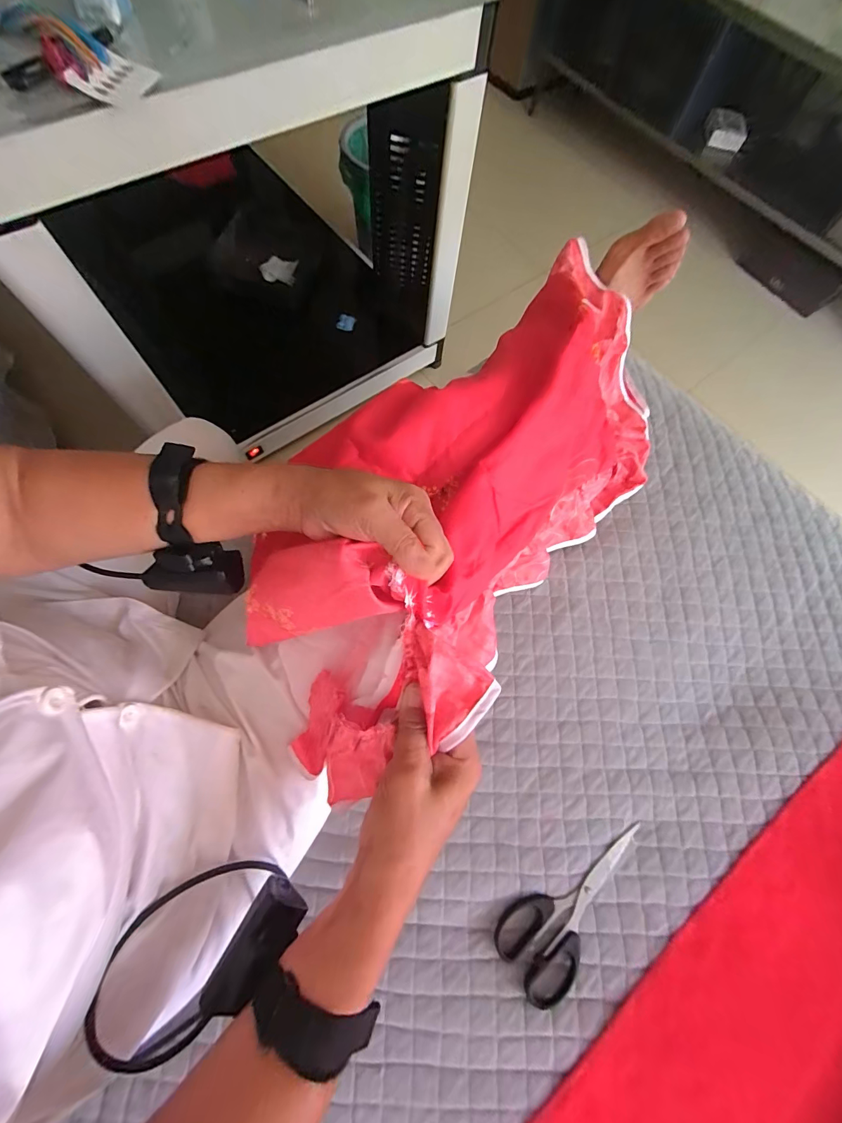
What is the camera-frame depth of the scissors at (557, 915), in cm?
35.6
